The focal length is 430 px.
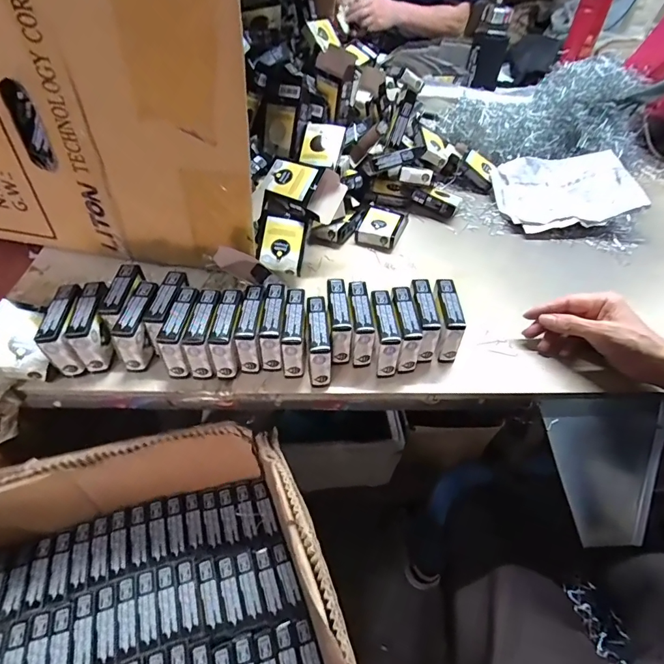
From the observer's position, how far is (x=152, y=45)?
351 millimetres

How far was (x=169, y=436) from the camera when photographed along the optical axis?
425 mm

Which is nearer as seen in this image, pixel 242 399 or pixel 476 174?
pixel 242 399

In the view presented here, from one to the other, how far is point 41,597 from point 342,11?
4.938ft

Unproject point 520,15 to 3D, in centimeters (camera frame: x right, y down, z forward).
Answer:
(91.0, -152.8, 205.5)

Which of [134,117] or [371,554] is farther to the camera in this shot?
[371,554]

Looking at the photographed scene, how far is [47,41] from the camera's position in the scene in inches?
14.07

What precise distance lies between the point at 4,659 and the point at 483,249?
0.703 meters

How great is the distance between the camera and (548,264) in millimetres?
608

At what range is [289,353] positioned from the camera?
396 mm

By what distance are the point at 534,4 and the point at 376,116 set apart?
2228mm

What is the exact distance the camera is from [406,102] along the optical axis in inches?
24.56

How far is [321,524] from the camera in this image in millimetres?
967

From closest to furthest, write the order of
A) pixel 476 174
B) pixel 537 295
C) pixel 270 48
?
pixel 270 48
pixel 537 295
pixel 476 174

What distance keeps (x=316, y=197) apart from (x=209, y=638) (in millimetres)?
477

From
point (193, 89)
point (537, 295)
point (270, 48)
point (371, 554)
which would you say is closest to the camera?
point (193, 89)

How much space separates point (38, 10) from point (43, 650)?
0.558 meters

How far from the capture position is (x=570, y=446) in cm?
56.3

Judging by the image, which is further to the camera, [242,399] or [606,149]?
[606,149]

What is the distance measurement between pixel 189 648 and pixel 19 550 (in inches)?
8.60

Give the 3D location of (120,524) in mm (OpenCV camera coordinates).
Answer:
(-233, 212, 474)

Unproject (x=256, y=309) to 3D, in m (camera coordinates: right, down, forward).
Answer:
(-0.072, -0.021, 0.409)

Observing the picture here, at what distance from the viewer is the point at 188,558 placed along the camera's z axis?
460mm
